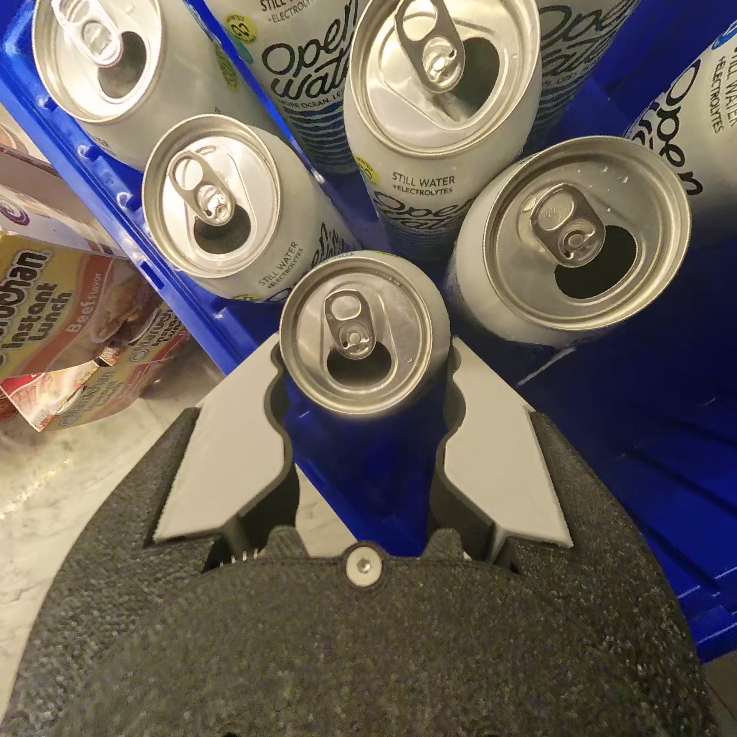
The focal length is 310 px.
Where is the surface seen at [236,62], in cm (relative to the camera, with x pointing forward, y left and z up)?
(17.2, 7.3, 17.0)

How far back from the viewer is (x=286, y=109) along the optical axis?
15.3cm

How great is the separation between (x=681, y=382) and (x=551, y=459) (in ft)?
0.657

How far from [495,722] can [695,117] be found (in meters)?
0.161

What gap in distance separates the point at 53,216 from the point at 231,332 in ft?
0.466

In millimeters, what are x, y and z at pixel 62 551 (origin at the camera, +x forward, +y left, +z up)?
(428, 423, -253)

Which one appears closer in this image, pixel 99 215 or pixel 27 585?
pixel 99 215

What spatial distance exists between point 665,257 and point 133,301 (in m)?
0.292

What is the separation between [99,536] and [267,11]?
0.164 metres

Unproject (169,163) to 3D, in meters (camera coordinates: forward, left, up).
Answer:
(0.112, 0.072, 0.074)

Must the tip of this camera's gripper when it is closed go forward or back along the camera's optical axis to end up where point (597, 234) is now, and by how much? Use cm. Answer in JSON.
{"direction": "back", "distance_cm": 6.3}

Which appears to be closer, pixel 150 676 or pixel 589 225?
pixel 150 676

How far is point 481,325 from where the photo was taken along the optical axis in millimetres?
118

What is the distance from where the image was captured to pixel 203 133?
0.109 metres

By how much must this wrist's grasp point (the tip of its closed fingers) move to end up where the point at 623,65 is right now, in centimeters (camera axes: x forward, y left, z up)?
(1.7, -14.0, 15.2)

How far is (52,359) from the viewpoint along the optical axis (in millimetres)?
195

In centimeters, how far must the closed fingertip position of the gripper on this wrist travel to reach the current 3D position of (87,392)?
27.9

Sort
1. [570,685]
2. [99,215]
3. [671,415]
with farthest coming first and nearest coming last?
[671,415]
[99,215]
[570,685]

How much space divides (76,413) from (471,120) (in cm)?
37.5

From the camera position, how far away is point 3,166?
17.8cm

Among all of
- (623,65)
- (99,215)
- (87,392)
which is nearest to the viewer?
(99,215)

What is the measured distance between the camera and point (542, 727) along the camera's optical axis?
0.037m

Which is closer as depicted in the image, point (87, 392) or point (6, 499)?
point (87, 392)

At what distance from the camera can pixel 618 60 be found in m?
0.169

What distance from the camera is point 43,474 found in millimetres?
418

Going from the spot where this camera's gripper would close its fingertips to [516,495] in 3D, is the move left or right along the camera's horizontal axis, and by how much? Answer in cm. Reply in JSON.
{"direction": "right", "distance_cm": 3.2}

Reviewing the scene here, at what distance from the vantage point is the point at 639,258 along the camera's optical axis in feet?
0.295
